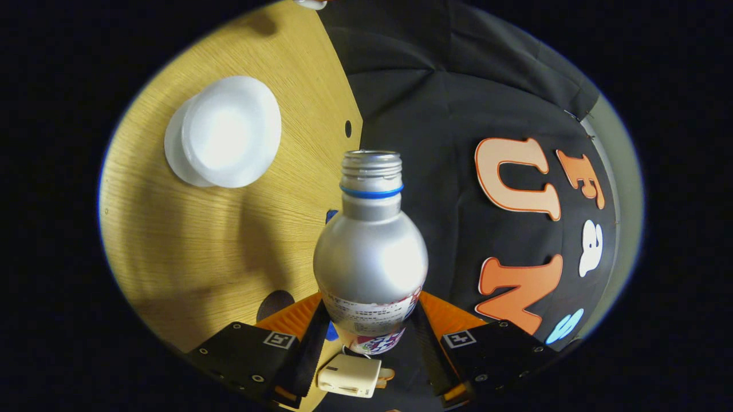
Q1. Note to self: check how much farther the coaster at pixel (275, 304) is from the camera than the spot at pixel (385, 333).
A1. ~0.105 m

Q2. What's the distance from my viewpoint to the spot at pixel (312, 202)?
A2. ~0.314 m

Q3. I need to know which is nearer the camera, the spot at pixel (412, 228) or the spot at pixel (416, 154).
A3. the spot at pixel (412, 228)

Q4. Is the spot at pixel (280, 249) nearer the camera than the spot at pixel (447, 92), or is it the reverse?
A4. the spot at pixel (280, 249)

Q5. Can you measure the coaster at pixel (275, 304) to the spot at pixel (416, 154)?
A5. ~0.498 m

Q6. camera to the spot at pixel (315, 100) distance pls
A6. ~0.280 m

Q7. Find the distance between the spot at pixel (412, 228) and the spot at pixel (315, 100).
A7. ~0.339 m

